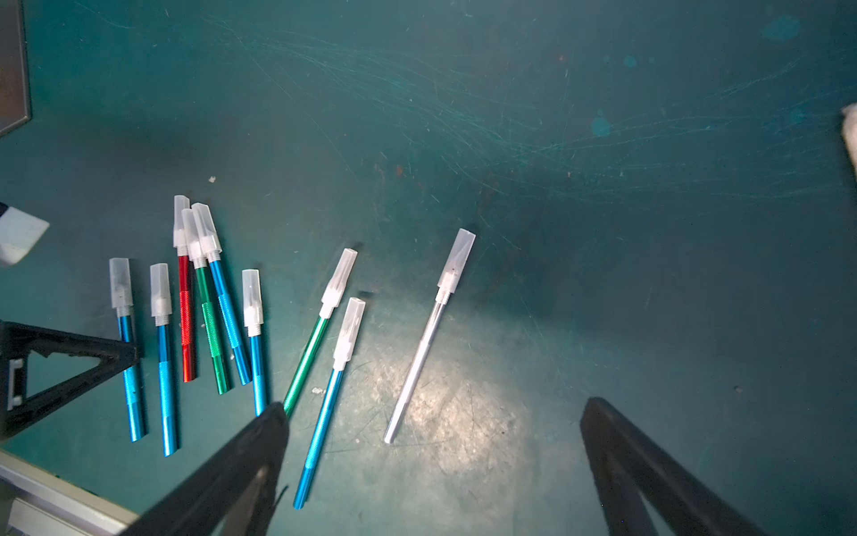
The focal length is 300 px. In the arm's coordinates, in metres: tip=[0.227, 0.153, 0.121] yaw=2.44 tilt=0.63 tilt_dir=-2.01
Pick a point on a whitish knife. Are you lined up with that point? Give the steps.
Whitish knife: pixel (420, 357)
Where the gripper would land if lowered vertically: (461, 356)
Offset right in the picture ≈ -0.029 m
Offset up in the picture ≈ -0.001 m
Picture right, in the arm's axes = (cos(yaw), sin(yaw)) = (cos(2.44), sin(2.44)) = (-0.764, 0.645)
Picture up, in the arm's axes = (-sin(yaw), cos(yaw)) = (-0.645, -0.764)
Move = offset right × picture right + offset up × picture up = -0.029 × (-0.764, 0.645) + (-0.001) × (-0.645, -0.764) = (0.023, -0.018) m
Target = tip + move = (0.227, 0.153) + (0.023, -0.018) = (0.250, 0.135) m
Length of the move = √(0.023² + (-0.018)²) = 0.029 m
Lined up (within 0.02 m)? 0.029 ≥ 0.02, so no
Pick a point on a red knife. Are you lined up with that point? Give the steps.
Red knife: pixel (186, 326)
Where the gripper would land if lowered vertically: (461, 356)
Offset right in the picture ≈ -0.222 m
Offset up in the picture ≈ 0.014 m
Picture right, in the arm's axes = (cos(yaw), sin(yaw)) = (cos(2.44), sin(2.44)) = (-0.764, 0.645)
Picture up, in the arm's axes = (-sin(yaw), cos(yaw)) = (-0.645, -0.764)
Move = offset right × picture right + offset up × picture up = -0.222 × (-0.764, 0.645) + 0.014 × (-0.645, -0.764) = (0.161, -0.154) m
Target = tip + move = (0.227, 0.153) + (0.161, -0.154) = (0.388, -0.001) m
Length of the move = √(0.161² + (-0.154)²) = 0.223 m
Lined up (within 0.02 m)? 0.223 ≥ 0.02, so no
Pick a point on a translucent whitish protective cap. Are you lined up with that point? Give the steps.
Translucent whitish protective cap: pixel (161, 290)
Where the gripper would land if lowered vertically: (461, 356)
Offset right in the picture ≈ -0.247 m
Offset up in the picture ≈ 0.041 m
Picture right, in the arm's axes = (cos(yaw), sin(yaw)) = (cos(2.44), sin(2.44)) = (-0.764, 0.645)
Picture up, in the arm's axes = (-sin(yaw), cos(yaw)) = (-0.645, -0.764)
Move = offset right × picture right + offset up × picture up = -0.247 × (-0.764, 0.645) + 0.041 × (-0.645, -0.764) = (0.162, -0.191) m
Target = tip + move = (0.227, 0.153) + (0.162, -0.191) = (0.389, -0.038) m
Length of the move = √(0.162² + (-0.191)²) = 0.250 m
Lined up (within 0.02 m)? 0.250 ≥ 0.02, so no
